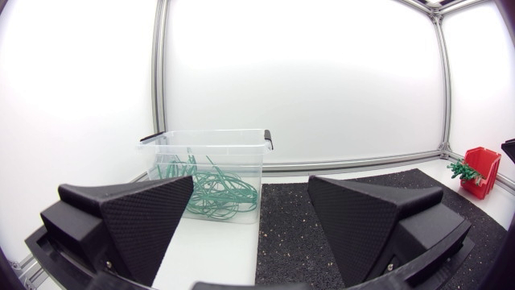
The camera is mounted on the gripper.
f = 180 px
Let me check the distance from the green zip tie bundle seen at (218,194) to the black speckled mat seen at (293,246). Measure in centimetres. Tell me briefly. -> About 17.2 centimetres, straight-line.
